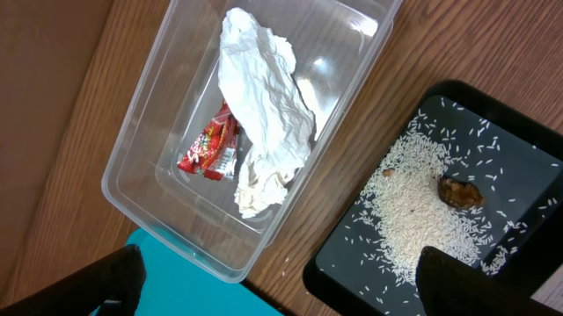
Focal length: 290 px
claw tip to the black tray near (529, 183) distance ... 0.322 m
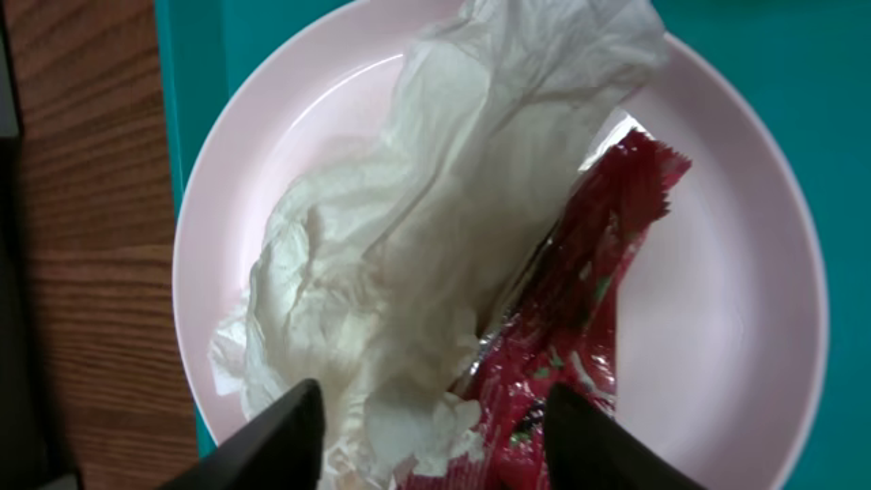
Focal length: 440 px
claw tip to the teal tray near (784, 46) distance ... 0.136 m
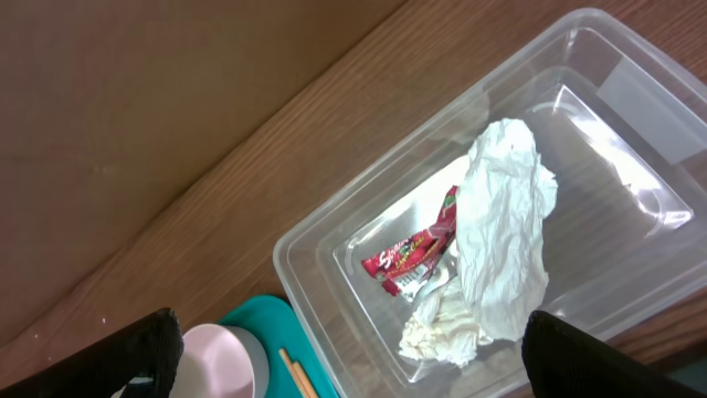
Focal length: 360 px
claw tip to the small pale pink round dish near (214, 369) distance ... 0.370 m
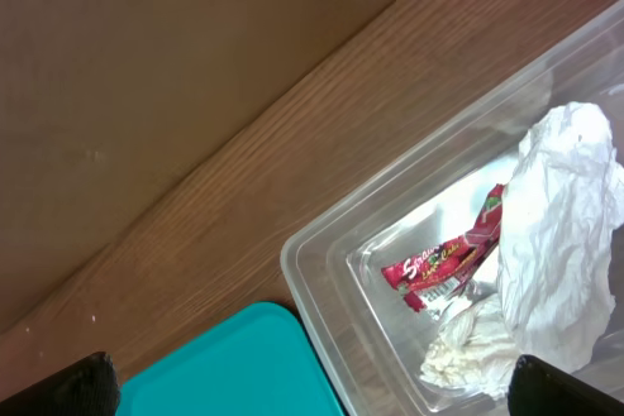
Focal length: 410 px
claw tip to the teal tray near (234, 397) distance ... 0.395 m
